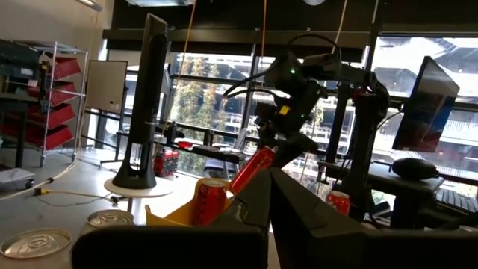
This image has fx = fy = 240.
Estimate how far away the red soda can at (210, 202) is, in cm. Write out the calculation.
Physical size ~ 7.2 cm
Opposite edges: (193, 201), (224, 204)
Size in the image = sqrt((224 - 193)**2 + (204 - 201)**2) = 31 px
Depth = focal length * physical size / size in the image = 240 * 7.2 / 31 = 55.7 cm
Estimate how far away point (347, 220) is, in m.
0.061
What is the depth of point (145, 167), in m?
1.446
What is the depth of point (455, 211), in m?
0.889
